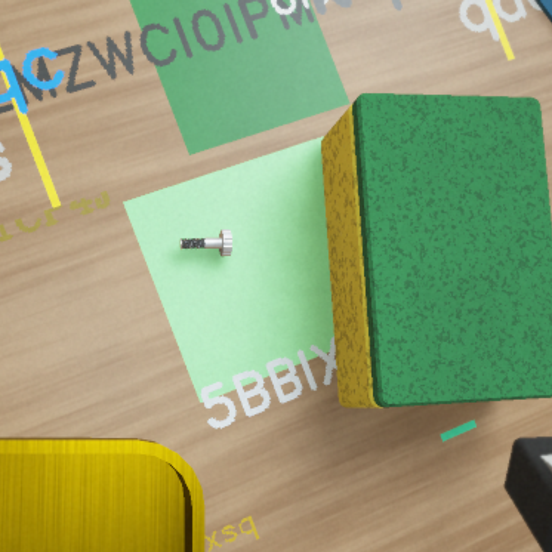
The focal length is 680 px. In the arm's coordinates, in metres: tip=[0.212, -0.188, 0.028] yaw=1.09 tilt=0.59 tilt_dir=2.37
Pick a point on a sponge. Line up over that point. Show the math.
Sponge: at (441, 252)
Going straight down, the gripper lands at: (161, 443)
Error right in the picture ≈ 0.089 m
Error up in the picture ≈ 0.060 m
Picture right, in the arm's axes = (cos(yaw), sin(yaw)) = (cos(1.09), sin(1.09)) = (0.462, 0.887)
Picture up, in the arm's axes = (-sin(yaw), cos(yaw)) = (-0.887, 0.462)
Move = error right * picture right + error up * picture up = 0.089 * (0.462, 0.887) + 0.060 * (-0.887, 0.462) = (-0.012, 0.107) m
Target = tip + move = (0.212, -0.188) + (-0.012, 0.107) = (0.200, -0.081) m
Distance to move = sqrt((-0.012)^2 + 0.107^2) = 0.108 m
Lined up before moving (within 0.02 m)? 0.108 >= 0.02, so no
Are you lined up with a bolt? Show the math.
Bolt: at (210, 243)
Going straight down, the gripper lands at: (161, 443)
Error right in the picture ≈ 0.019 m
Error up in the picture ≈ 0.070 m
Picture right, in the arm's axes = (cos(yaw), sin(yaw)) = (cos(1.09), sin(1.09)) = (0.462, 0.887)
Picture up, in the arm's axes = (-sin(yaw), cos(yaw)) = (-0.887, 0.462)
Move = error right * picture right + error up * picture up = 0.019 * (0.462, 0.887) + 0.070 * (-0.887, 0.462) = (-0.053, 0.049) m
Target = tip + move = (0.212, -0.188) + (-0.053, 0.049) = (0.159, -0.139) m
Distance to move = sqrt((-0.053)^2 + 0.049^2) = 0.072 m
Lined up (within 0.02 m)? 0.072 >= 0.02, so no
